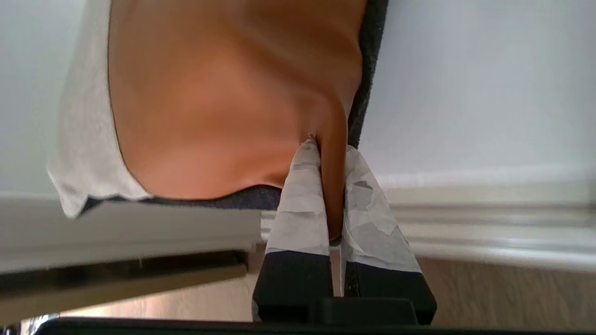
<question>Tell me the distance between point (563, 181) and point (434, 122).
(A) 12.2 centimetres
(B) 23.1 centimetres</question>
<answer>B</answer>
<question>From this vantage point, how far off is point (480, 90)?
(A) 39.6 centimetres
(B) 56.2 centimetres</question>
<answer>B</answer>
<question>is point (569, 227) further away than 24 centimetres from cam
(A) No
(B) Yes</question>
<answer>B</answer>
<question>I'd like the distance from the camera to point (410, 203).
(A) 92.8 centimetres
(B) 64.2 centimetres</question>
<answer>B</answer>
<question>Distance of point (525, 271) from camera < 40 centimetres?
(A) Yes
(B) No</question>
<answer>B</answer>
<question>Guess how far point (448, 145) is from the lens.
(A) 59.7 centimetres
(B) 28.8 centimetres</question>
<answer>A</answer>
